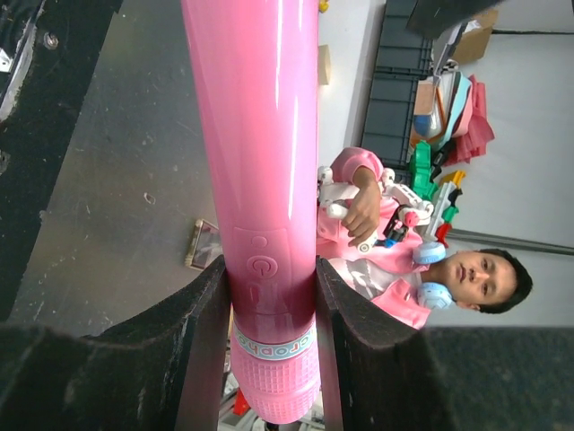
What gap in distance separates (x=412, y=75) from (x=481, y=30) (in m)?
0.570

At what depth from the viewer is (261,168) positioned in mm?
91

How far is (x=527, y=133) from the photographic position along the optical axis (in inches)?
88.41

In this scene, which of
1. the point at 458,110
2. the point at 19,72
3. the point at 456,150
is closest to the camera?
the point at 19,72

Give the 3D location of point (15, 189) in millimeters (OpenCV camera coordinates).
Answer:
(-210, -23, 267)

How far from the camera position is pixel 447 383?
3.0 centimetres

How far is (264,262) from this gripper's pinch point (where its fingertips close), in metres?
0.041

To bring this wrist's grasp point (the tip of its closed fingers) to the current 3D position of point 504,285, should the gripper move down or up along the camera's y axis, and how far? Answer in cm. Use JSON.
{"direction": "down", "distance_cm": 15.7}

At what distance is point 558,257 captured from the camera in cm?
212.3

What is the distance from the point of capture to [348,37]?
2.349m

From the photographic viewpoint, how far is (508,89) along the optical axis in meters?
2.310

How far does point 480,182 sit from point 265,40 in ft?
8.391

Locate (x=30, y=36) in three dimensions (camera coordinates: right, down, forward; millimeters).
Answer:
(-193, -137, 260)

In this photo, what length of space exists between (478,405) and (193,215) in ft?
1.789

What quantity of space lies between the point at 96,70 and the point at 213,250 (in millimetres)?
342

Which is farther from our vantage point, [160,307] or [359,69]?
[359,69]

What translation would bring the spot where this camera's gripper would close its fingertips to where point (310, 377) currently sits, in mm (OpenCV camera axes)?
(16, 49, 1)

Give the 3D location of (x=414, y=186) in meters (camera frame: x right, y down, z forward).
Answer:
(0.759, -0.202, 2.120)

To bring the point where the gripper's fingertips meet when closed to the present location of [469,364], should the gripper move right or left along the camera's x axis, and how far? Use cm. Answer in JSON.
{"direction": "right", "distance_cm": 2.3}

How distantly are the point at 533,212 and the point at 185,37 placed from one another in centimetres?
241.5

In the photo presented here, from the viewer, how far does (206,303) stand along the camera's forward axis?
9.3cm

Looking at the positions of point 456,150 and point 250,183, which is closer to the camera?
point 250,183

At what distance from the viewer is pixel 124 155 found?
37.7 cm

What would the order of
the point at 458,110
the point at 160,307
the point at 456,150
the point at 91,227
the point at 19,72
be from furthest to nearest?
the point at 456,150 > the point at 458,110 > the point at 91,227 > the point at 19,72 > the point at 160,307

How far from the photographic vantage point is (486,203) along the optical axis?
226.6cm

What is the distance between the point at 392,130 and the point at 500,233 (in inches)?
37.64
